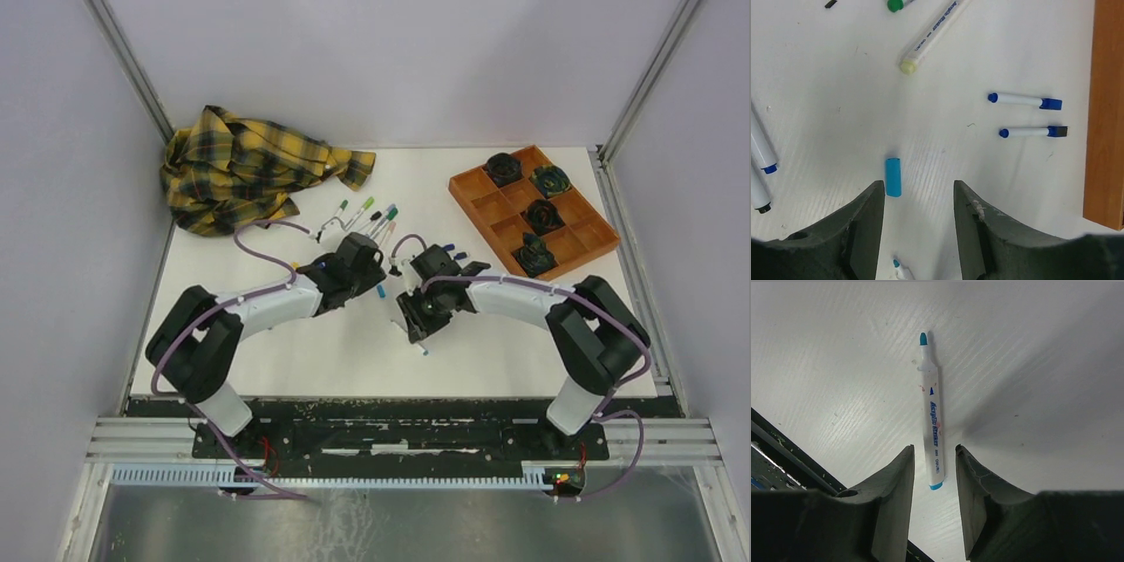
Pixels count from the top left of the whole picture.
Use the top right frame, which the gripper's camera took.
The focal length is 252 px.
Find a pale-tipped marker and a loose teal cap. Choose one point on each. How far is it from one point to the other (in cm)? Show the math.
Pale-tipped marker: at (931, 35), depth ≈ 19.7 cm
Loose teal cap: at (894, 176), depth ≈ 20.0 cm
Gap in the image plane ≈ 11.5 cm
Depth gap = 20.0 - 19.7 = 0.3 cm
Straight-line distance = sqrt(gap in the image plane^2 + depth gap^2) = sqrt(11.5^2 + 0.3^2) = 11.5 cm
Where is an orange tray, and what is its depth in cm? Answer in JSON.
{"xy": [1104, 109], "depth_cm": 31.9}
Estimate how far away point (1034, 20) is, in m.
0.257
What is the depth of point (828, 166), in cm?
18.2
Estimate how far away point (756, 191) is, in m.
0.156
